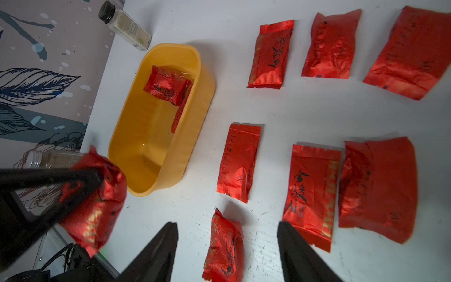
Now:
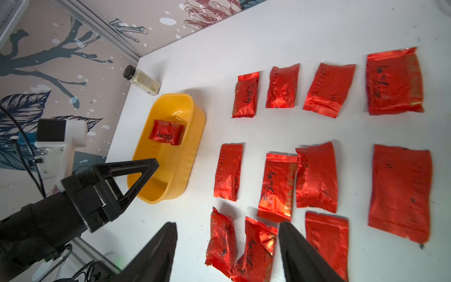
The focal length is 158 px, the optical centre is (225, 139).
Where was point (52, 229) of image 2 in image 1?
moved
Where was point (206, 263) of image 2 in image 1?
[204, 277]
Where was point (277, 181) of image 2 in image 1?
[312, 186]
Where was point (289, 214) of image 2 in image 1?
[330, 234]
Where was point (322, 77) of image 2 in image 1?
[409, 30]
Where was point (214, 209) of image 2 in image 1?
[217, 210]
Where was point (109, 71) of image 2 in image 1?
[85, 13]
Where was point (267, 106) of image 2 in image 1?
[304, 73]
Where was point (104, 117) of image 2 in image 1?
[83, 75]
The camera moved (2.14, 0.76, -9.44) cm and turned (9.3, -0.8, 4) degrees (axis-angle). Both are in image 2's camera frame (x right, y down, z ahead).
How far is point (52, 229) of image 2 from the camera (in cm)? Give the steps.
In image 1: it moved, so can't triangulate
Estimated depth ≈ 15.7 cm
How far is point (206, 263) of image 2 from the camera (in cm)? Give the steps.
In image 1: (204, 277)
Lens distortion: small, but non-square pixels can throw off triangulation
Estimated depth ≈ 28.5 cm
